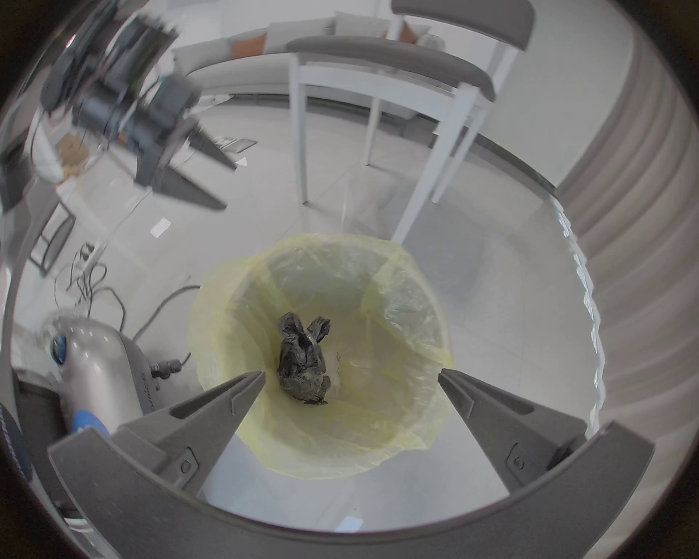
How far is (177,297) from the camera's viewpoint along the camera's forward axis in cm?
33.2

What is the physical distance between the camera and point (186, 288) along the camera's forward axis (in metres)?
0.344

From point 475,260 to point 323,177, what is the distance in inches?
20.62

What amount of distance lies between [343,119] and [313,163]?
477 millimetres

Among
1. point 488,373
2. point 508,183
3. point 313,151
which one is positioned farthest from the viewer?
point 508,183

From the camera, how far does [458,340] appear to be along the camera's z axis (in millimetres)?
376

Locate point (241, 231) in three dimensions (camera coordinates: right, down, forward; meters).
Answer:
(-0.266, -0.120, 0.422)

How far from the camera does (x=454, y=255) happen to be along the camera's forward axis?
0.478m

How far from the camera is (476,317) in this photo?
1.336ft

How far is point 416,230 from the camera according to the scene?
495 mm

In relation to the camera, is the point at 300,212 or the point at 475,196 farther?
the point at 475,196

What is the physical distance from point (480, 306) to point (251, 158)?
0.859 metres

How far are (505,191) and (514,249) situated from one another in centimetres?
42.5

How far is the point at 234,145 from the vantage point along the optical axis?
1.907ft

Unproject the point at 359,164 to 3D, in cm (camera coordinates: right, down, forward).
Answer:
(3.9, -40.5, 59.6)

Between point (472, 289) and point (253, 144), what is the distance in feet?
2.979

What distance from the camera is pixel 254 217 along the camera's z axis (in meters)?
0.445

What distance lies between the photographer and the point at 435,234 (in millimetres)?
501

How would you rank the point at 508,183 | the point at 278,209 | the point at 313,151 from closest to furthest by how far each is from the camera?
1. the point at 278,209
2. the point at 313,151
3. the point at 508,183

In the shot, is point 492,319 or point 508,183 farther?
point 508,183

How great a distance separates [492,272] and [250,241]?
2.193 feet

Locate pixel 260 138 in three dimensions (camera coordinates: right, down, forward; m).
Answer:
(-0.362, -0.580, 0.616)

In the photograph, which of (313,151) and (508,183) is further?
(508,183)
